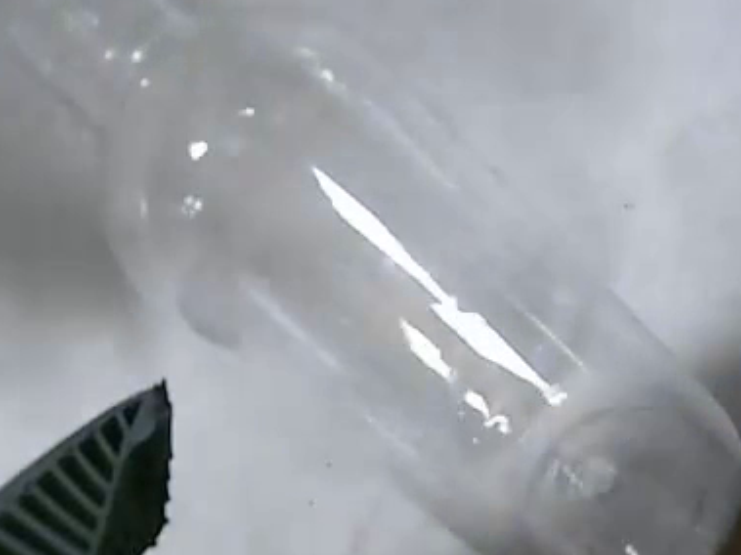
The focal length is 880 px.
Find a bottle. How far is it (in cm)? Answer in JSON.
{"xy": [292, 208], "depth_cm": 14.1}
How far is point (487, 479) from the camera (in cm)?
16.1
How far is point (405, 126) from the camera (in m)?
0.144
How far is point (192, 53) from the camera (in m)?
0.133
